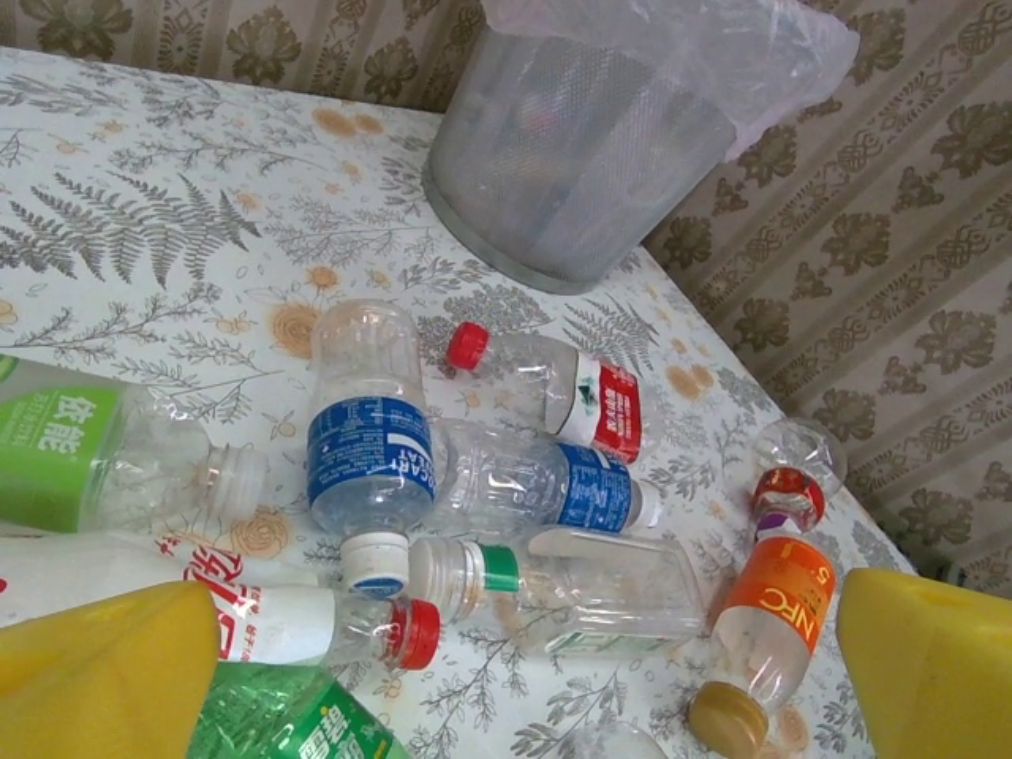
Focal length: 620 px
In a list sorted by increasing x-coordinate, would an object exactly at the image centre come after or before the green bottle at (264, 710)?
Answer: After
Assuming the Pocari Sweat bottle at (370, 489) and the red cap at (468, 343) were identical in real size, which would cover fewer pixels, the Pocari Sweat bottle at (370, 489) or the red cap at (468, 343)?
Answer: The red cap
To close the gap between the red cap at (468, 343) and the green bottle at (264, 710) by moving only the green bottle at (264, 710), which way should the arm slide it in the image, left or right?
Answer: Right
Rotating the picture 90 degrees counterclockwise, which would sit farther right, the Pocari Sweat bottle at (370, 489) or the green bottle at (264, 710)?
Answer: The green bottle
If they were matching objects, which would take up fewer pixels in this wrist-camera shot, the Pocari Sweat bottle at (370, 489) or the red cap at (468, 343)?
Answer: The red cap
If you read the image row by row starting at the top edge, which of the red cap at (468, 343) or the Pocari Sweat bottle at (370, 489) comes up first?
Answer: The red cap
